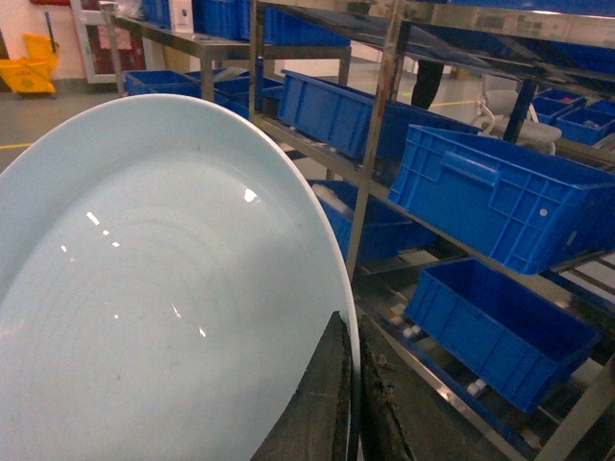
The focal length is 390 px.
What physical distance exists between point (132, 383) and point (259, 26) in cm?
144.1

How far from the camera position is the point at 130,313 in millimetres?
136

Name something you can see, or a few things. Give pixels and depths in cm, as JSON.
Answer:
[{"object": "pale blue tray", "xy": [145, 289], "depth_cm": 13.6}]

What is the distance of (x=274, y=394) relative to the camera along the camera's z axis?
0.111 meters

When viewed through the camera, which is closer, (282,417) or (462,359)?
(282,417)

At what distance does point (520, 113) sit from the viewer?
4.551ft

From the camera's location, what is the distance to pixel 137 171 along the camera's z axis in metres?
0.144

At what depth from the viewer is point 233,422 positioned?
0.113 metres

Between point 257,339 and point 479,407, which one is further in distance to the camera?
point 479,407

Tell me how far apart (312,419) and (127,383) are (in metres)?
0.089

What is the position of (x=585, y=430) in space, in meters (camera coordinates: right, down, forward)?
(0.502, 0.353, 0.705)

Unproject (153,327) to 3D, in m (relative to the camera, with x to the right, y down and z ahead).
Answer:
(-0.055, 0.030, 0.131)

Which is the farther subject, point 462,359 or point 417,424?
point 462,359

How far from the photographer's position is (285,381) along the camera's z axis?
11.0 cm

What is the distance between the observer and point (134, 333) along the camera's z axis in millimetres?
133

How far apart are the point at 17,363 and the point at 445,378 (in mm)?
1067

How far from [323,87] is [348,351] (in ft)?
4.124

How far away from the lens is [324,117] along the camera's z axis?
1.248m
